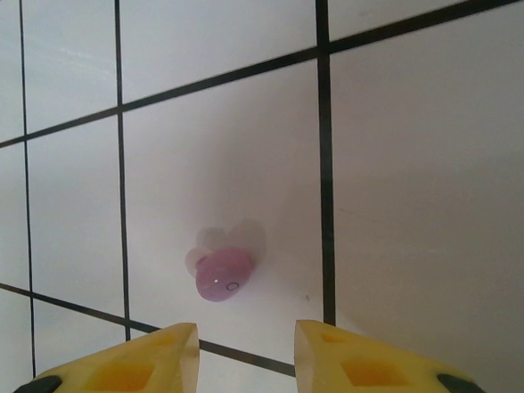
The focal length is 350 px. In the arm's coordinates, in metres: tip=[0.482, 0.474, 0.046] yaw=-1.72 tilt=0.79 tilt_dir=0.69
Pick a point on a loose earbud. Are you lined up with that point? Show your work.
Loose earbud: at (224, 275)
Where the gripper would land if it went straight down: (293, 317)
Offset right in the image ≈ -0.021 m
Offset up in the image ≈ 0.013 m
Image right, in the arm's axes = (cos(yaw), sin(yaw)) = (cos(-1.72), sin(-1.72)) = (-0.149, -0.989)
Image up, in the arm's axes = (-sin(yaw), cos(yaw)) = (0.989, -0.149)
Move = offset right × image right + offset up × image up = -0.021 × (-0.149, -0.989) + 0.013 × (0.989, -0.149) = (0.016, 0.019) m
Target = tip + move = (0.482, 0.474) + (0.016, 0.019) = (0.498, 0.493) m
Length of the move = √(0.016² + 0.019²) = 0.025 m
Lined up (within 0.02 m)? 0.025 ≥ 0.02, so no
